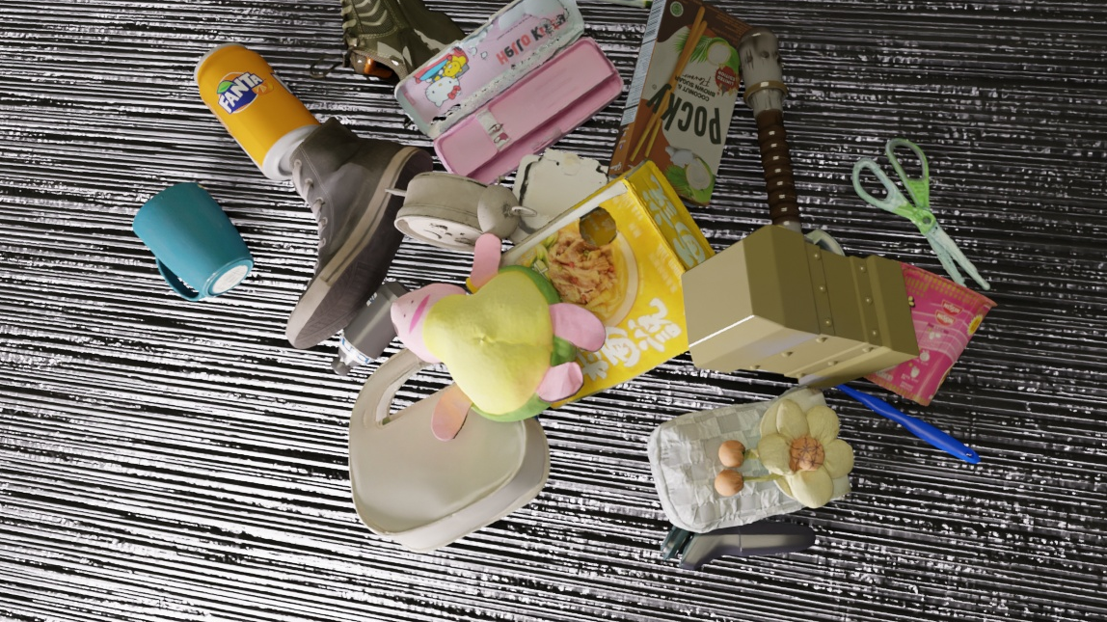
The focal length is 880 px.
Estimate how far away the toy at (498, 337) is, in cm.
80.5
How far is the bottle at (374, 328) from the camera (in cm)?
90.8
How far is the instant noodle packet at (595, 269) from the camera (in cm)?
82.8
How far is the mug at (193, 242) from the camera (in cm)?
94.3
